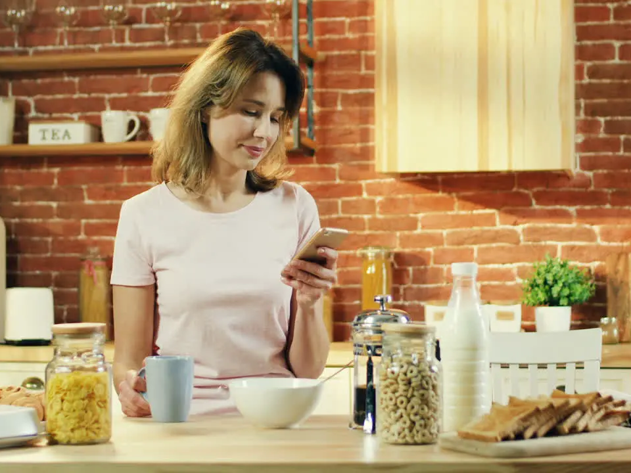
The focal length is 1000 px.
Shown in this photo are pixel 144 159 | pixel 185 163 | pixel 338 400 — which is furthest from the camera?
pixel 144 159

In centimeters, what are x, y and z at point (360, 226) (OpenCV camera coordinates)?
(18, -4, 394)

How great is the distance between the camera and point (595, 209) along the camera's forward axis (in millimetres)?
3843

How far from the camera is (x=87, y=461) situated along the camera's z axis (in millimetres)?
1340

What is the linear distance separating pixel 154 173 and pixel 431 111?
1496 millimetres

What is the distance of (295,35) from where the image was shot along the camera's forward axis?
3.66 meters

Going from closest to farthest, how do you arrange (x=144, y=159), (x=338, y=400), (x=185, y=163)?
(x=185, y=163) < (x=338, y=400) < (x=144, y=159)

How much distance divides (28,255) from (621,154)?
241 cm

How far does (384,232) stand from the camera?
3934mm

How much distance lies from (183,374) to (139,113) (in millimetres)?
2474

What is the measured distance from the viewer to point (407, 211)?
392cm

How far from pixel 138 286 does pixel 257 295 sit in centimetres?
26

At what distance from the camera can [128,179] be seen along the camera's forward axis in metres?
4.08

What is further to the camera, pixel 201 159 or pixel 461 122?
pixel 461 122

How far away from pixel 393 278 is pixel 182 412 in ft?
7.42

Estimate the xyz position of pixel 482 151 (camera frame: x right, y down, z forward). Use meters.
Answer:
(0.59, -0.30, 3.54)

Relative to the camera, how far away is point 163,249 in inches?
85.0

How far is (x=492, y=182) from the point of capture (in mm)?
3882

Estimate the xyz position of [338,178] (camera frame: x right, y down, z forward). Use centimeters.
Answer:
(9, -23, 395)

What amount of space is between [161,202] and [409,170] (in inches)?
61.1

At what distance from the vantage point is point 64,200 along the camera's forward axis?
412 cm

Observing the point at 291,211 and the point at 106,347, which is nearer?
the point at 291,211
